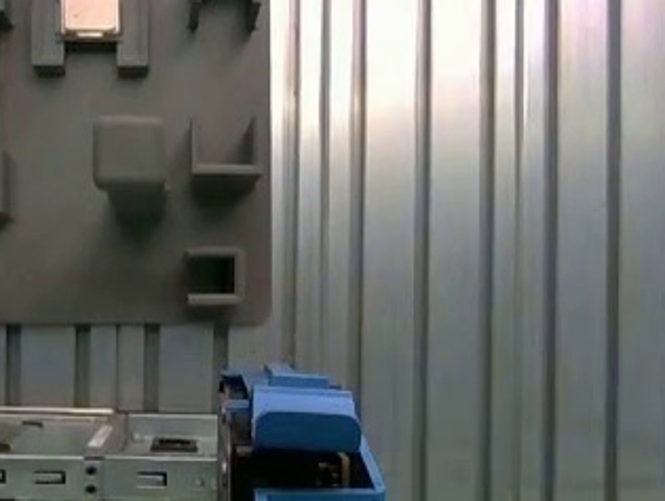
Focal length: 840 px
Say whether the spot at pixel (203, 387) is located less than 200 mm from the camera that shot this. Reply YES or NO.
NO

Depth check: is the spot at pixel (233, 263) in front of the spot at pixel (442, 151) from the camera's point of view? Reply YES or NO.
YES

Give the depth of the spot at pixel (277, 51) relative to the camera. Use a full sentence.
The distance from the camera to the spot at pixel (277, 51) is 504 mm.

What is the depth value of the spot at pixel (621, 70)? Use a full sentence.
Relative to the camera, the spot at pixel (621, 70) sits at a depth of 543 mm.

